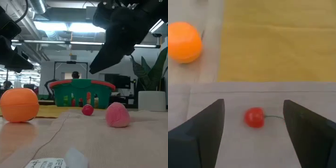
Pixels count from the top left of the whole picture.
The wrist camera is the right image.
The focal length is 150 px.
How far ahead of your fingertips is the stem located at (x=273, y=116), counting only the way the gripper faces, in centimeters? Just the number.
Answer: 7.9
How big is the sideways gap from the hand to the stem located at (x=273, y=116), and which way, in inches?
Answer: right: 1.3
